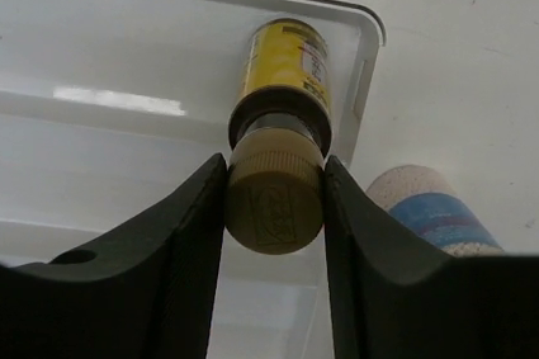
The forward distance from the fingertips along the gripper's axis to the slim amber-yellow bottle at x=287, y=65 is 0.055 m.
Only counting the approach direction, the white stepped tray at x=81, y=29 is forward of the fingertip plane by 0.114 m.
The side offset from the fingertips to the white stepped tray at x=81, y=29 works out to 0.107 m left.
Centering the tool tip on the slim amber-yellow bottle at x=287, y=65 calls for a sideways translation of 0.002 m right.
